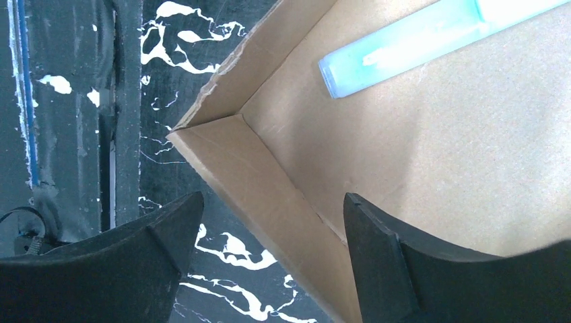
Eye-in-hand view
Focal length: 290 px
Prompt: How far is point (x=390, y=52) to point (x=453, y=190)?
(1) 0.021 m (2) 0.083 m (3) 0.162 m (4) 0.042 m
Response: 2

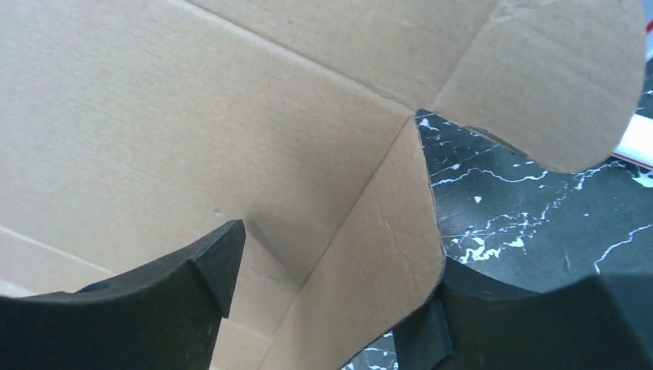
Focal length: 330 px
Prompt: How far is point (x=359, y=153) to point (x=353, y=191)?
(1) 0.179 m (2) 0.037 m (3) 0.017 m (4) 0.081 m
Response: 3

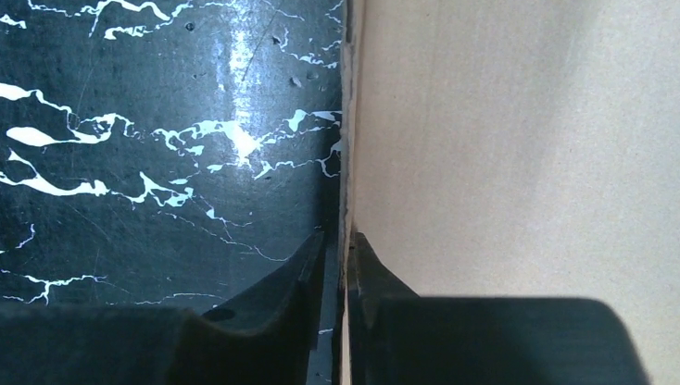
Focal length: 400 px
Prompt: How far is point (x=406, y=226) to point (x=36, y=16)?
(1) 0.139 m (2) 0.061 m (3) 0.092 m (4) 0.040 m
Response: 1

